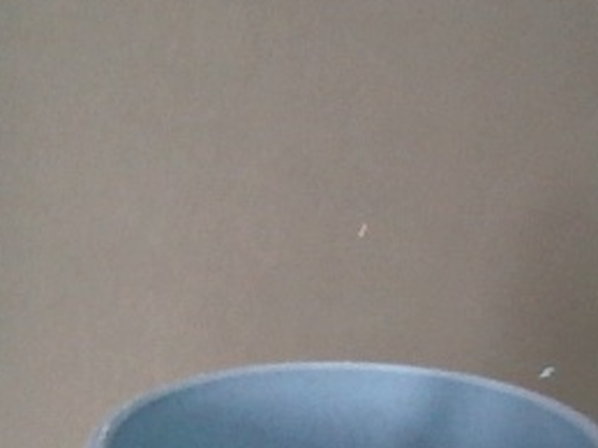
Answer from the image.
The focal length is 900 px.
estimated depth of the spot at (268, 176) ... 0.543 m
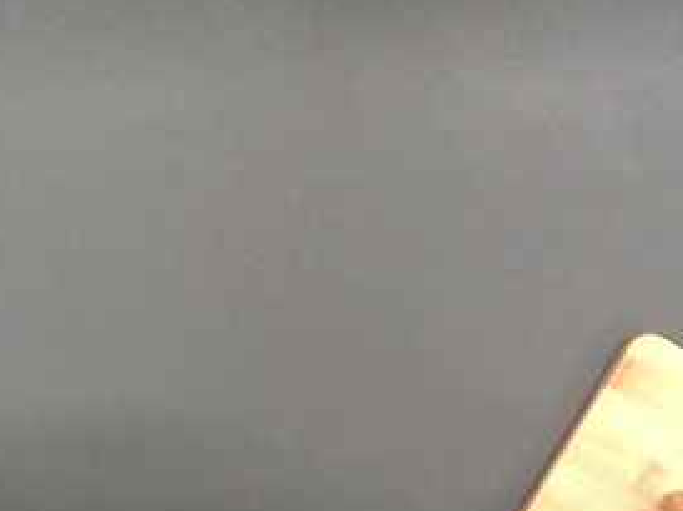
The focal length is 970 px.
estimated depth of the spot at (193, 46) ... 0.565 m
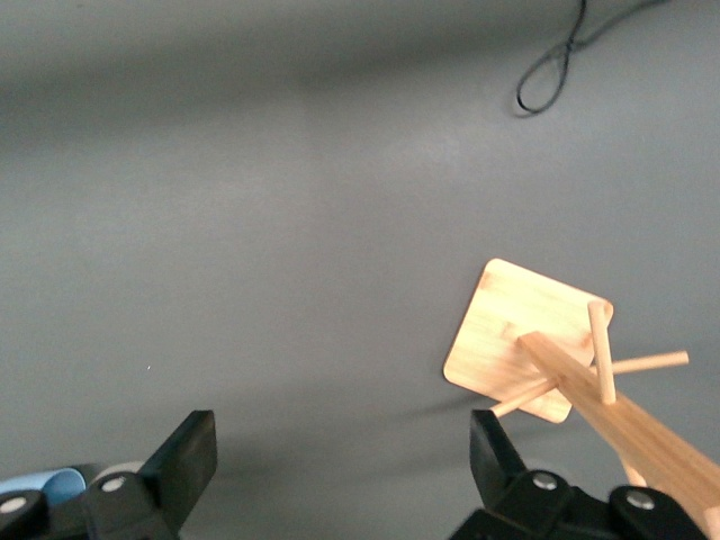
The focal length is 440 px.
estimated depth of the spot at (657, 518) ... 0.091 m
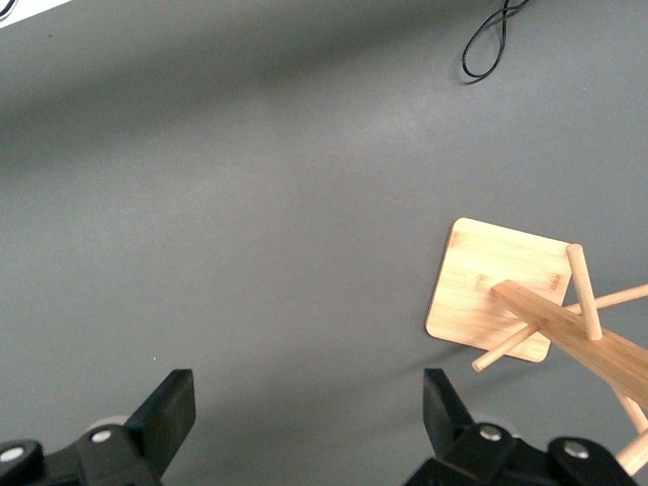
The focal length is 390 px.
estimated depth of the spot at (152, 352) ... 0.559 m
